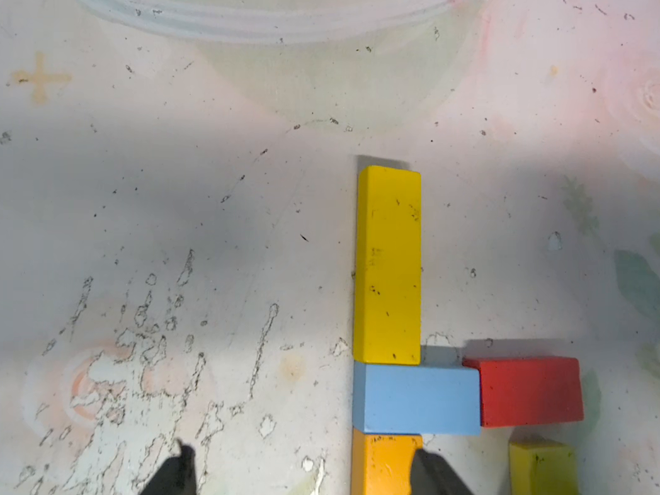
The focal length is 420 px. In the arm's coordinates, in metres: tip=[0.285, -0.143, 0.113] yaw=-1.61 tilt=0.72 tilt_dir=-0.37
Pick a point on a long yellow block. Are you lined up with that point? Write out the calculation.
Long yellow block: pixel (388, 187)
Spot straight below the gripper: (243, 377)
Error right in the image ≈ 0.069 m
Error up in the image ≈ 0.084 m
Image right, in the arm's axes = (cos(yaw), sin(yaw)) = (cos(-1.61), sin(-1.61)) = (-0.039, -0.999)
Image up, in the arm's axes = (-sin(yaw), cos(yaw)) = (0.999, -0.039)
Move = error right × image right + error up × image up = 0.069 × (-0.039, -0.999) + 0.084 × (0.999, -0.039) = (0.081, -0.072) m
New position = tip + move = (0.285, -0.143) + (0.081, -0.072) = (0.366, -0.215) m
Length of the move = √(0.081² + (-0.072)²) = 0.108 m
Lined up (within 0.02 m)? 0.108 ≥ 0.02, so no
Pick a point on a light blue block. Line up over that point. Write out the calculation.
Light blue block: pixel (414, 400)
Spot straight below the gripper: (243, 377)
Error right in the image ≈ 0.077 m
Error up in the image ≈ -0.011 m
Image right, in the arm's axes = (cos(yaw), sin(yaw)) = (cos(-1.61), sin(-1.61)) = (-0.039, -0.999)
Image up, in the arm's axes = (-sin(yaw), cos(yaw)) = (0.999, -0.039)
Move = error right × image right + error up × image up = 0.077 × (-0.039, -0.999) + (-0.011) × (0.999, -0.039) = (-0.014, -0.076) m
New position = tip + move = (0.285, -0.143) + (-0.014, -0.076) = (0.271, -0.219) m
Length of the move = √((-0.014)² + (-0.076)²) = 0.077 m
Already lined up (within 0.02 m)? 0.077 ≥ 0.02, so no
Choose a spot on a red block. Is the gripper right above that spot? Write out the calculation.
Red block: pixel (531, 387)
Spot straight below the gripper: (243, 377)
Error right in the image ≈ 0.143 m
Error up in the image ≈ -0.008 m
Image right, in the arm's axes = (cos(yaw), sin(yaw)) = (cos(-1.61), sin(-1.61)) = (-0.039, -0.999)
Image up, in the arm's axes = (-sin(yaw), cos(yaw)) = (0.999, -0.039)
Move = error right × image right + error up × image up = 0.143 × (-0.039, -0.999) + (-0.008) × (0.999, -0.039) = (-0.014, -0.143) m
New position = tip + move = (0.285, -0.143) + (-0.014, -0.143) = (0.271, -0.286) m
Length of the move = √((-0.014)² + (-0.143)²) = 0.144 m
Lined up (within 0.02 m)? 0.144 ≥ 0.02, so no
